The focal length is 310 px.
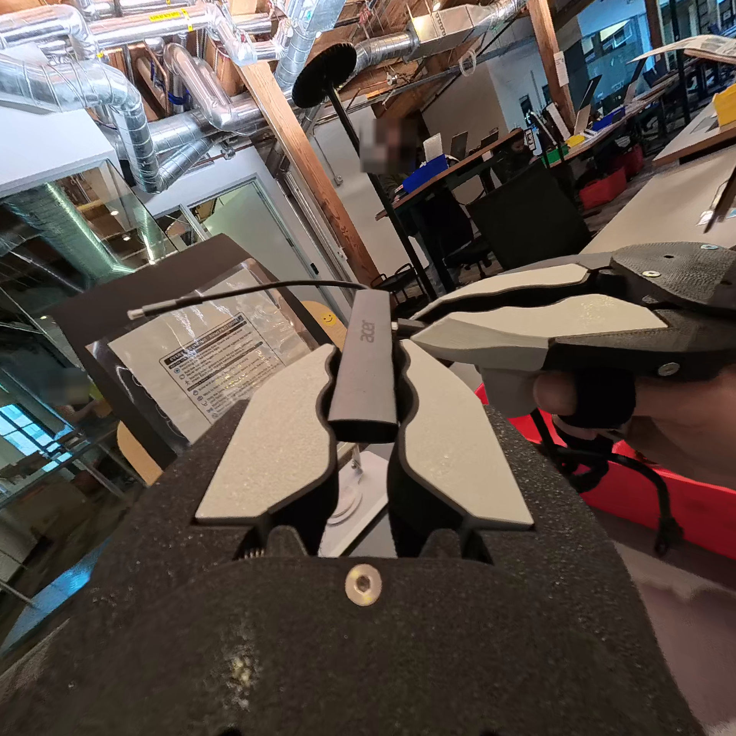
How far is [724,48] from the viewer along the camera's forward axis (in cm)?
130.6

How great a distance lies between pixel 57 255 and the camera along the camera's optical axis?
13.284ft

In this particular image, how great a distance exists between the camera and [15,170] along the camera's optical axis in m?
1.857

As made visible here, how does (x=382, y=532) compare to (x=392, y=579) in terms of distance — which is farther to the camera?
(x=382, y=532)

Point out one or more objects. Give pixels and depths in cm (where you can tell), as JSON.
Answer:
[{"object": "red bin", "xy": [637, 498], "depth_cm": 28.7}, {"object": "laminated sheet", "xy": [207, 358], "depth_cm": 43.0}, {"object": "loose plug", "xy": [135, 314], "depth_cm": 35.7}, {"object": "black lamp pole", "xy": [355, 141]}, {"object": "slim grey hub", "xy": [368, 382], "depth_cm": 10.7}]

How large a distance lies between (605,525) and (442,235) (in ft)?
9.293

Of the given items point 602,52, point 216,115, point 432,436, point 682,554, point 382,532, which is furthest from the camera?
point 602,52

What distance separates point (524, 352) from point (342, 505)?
19.71 inches

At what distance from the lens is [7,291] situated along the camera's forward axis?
4.549 m

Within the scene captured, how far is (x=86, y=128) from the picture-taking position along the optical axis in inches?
78.98

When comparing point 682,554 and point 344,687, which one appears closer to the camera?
point 344,687

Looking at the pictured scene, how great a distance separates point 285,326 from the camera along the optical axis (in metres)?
0.475

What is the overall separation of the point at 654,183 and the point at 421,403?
1.849 m

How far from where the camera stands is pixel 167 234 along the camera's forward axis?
387.5 cm

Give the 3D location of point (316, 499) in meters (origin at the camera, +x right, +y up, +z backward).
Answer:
(-0.012, -0.030, -0.070)

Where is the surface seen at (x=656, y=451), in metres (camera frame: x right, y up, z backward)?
(0.147, -0.043, -0.158)

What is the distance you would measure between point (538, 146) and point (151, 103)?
13.845 ft

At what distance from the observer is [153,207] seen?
10.670 feet
